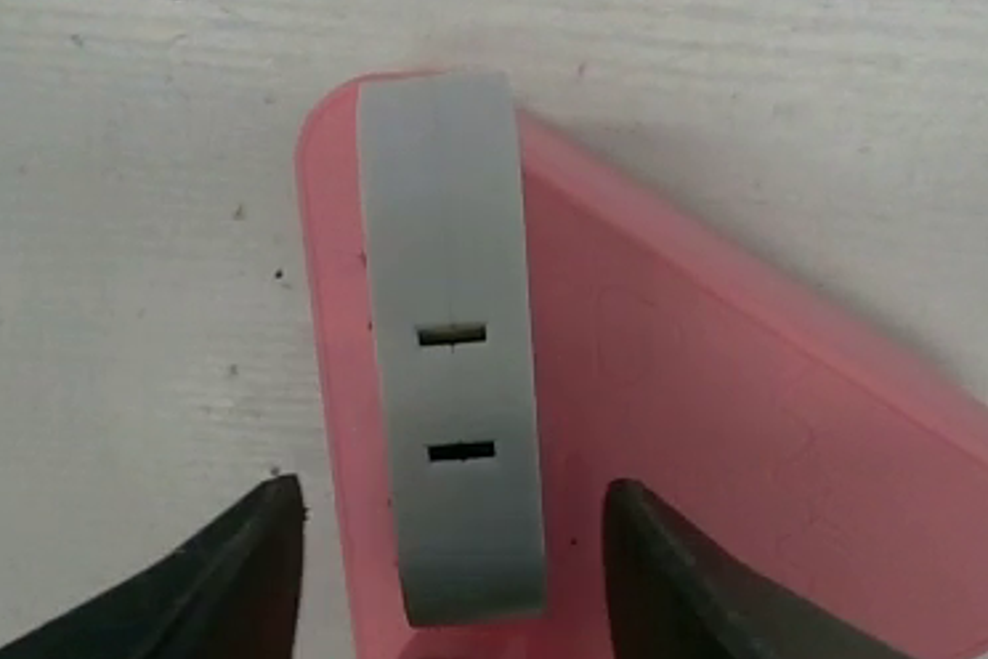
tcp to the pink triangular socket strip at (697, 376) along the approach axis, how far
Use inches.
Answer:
0.7 in
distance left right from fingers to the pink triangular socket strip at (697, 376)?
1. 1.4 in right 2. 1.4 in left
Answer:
1
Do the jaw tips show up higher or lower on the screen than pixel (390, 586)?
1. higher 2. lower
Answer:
1
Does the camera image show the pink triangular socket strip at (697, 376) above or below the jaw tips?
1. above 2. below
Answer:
1
